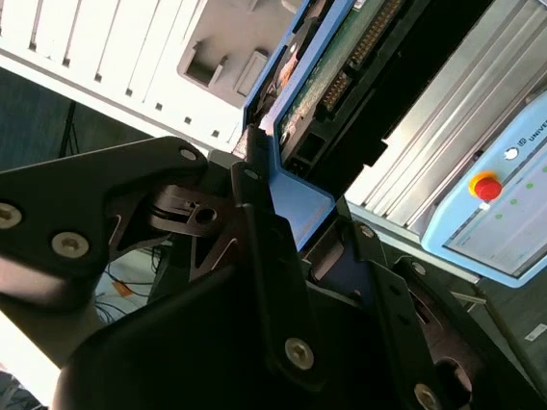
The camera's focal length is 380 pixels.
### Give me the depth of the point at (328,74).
About 132 millimeters from the camera.

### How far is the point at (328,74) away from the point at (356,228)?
~54 millimeters

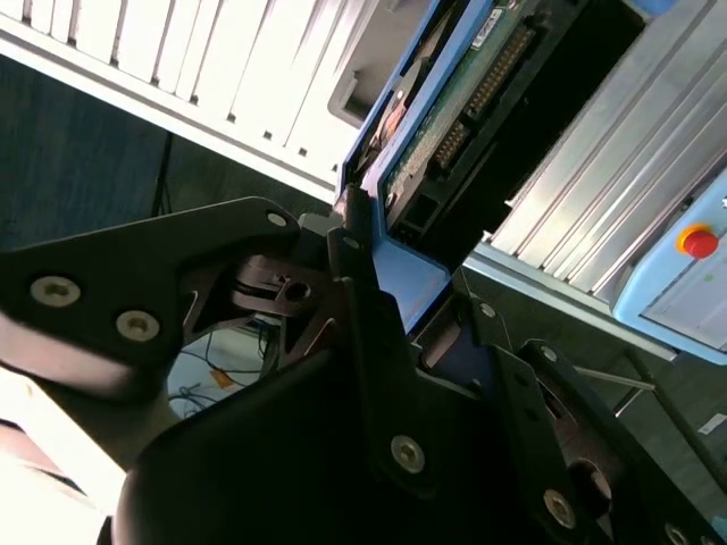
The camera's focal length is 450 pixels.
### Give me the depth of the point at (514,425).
About 85 millimeters from the camera.

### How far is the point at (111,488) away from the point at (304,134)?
~439 millimeters

